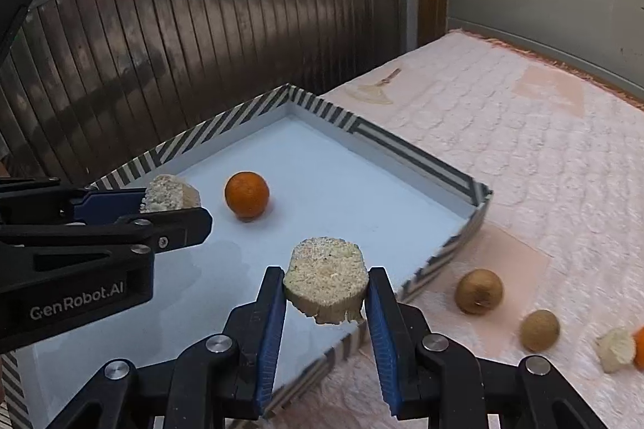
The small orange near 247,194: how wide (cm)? 3.2 centimeters
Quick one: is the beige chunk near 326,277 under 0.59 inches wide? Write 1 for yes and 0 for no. 0
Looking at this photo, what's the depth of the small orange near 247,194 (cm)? 23.3 centimeters
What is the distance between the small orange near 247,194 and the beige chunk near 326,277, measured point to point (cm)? 13.5 centimeters
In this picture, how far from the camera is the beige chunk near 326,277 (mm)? 112 millimeters
